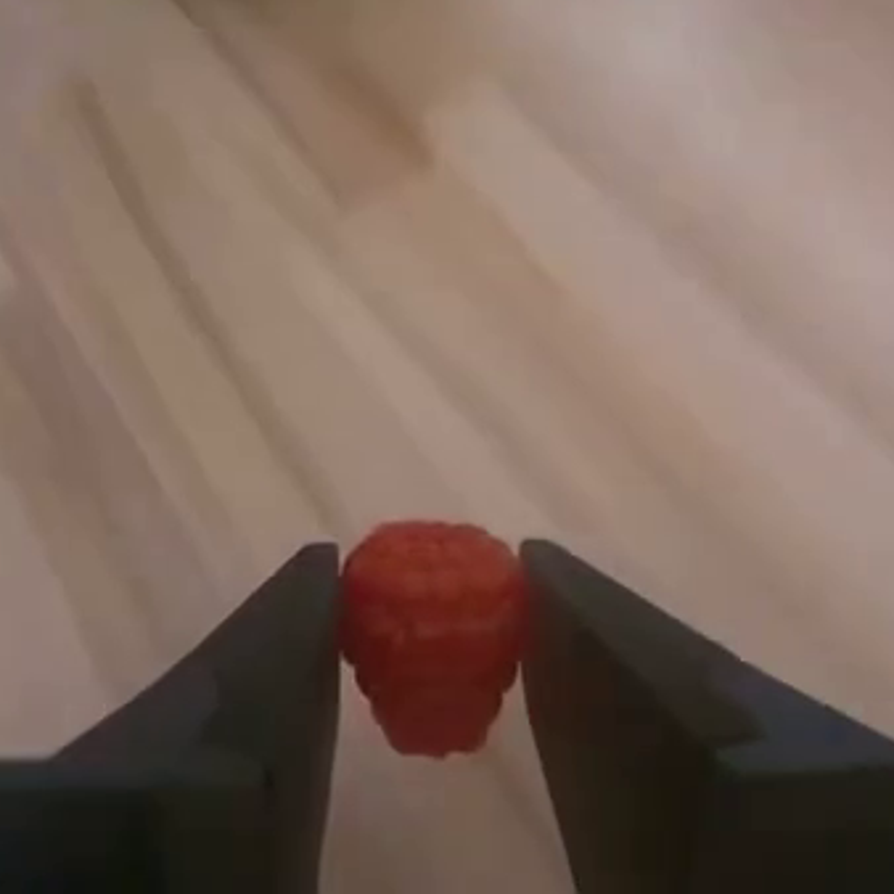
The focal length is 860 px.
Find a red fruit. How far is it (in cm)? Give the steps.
Location: (432, 577)
Edge pixels: (433, 522), (433, 755)
Apparent size = 755 − 522 = 233 px
True size ≈ 2.8 cm
Distance = focal length × true size ÷ apparent size = 860 × 2.8 ÷ 233 = 10.3 cm
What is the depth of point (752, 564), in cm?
15.0
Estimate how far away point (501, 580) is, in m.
0.10
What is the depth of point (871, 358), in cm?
16.4
